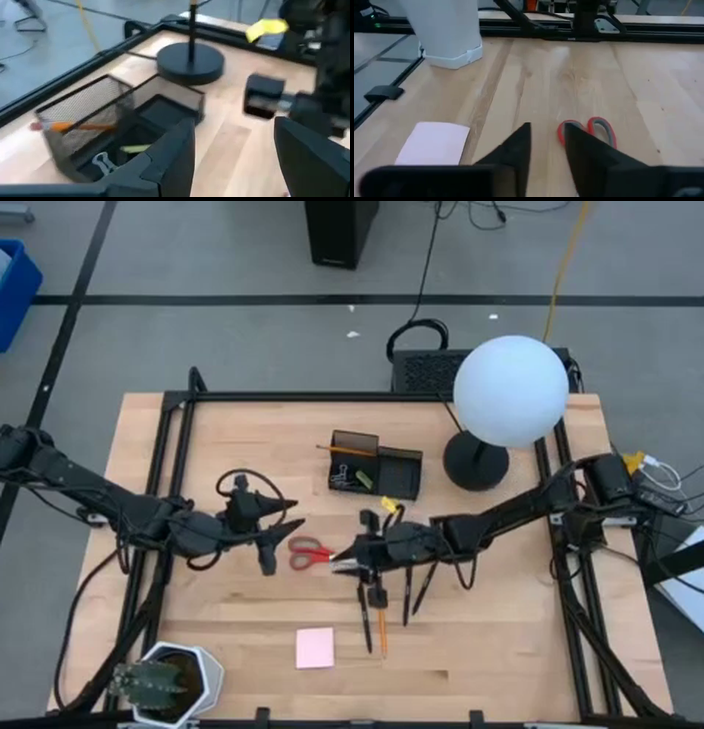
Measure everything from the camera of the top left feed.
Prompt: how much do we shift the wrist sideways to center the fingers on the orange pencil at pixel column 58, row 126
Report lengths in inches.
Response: Roughly 6.5 inches to the left for the orange pencil at pixel column 58, row 126.

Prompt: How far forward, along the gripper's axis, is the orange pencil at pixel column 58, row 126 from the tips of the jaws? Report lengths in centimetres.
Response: Around 13.2 centimetres forward.

